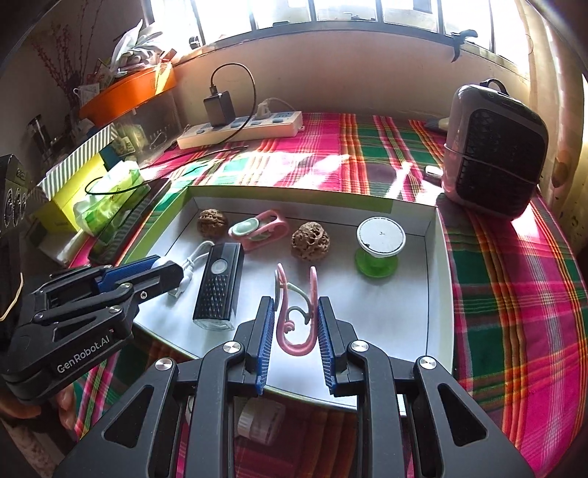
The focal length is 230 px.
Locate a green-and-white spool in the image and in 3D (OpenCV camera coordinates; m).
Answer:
(379, 245), at (0.056, -0.001, 0.137)

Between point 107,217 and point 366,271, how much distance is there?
1.163 ft

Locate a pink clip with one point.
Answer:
(296,313)

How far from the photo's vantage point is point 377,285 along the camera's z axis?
15.3 centimetres

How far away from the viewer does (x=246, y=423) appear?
86 mm

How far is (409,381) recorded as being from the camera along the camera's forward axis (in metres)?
0.061

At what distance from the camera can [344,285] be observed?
15.8cm

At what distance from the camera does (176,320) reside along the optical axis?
0.154 meters

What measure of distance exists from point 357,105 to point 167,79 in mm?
451

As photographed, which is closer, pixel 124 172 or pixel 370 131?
pixel 124 172

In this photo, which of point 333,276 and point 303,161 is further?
point 303,161

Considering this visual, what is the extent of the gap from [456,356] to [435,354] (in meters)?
0.030

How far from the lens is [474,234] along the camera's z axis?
0.552ft

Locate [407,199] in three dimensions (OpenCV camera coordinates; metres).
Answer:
(0.120, -0.049, 0.210)

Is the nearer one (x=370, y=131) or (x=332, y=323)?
(x=332, y=323)

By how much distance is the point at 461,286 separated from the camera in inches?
5.53

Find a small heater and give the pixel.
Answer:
(494, 151)

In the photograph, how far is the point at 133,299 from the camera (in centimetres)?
10.3

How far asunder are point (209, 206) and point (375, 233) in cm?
17.1

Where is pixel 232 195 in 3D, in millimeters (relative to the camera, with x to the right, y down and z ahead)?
(-57, -49, 207)

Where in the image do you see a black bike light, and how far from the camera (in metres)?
(219, 283), 0.146 metres
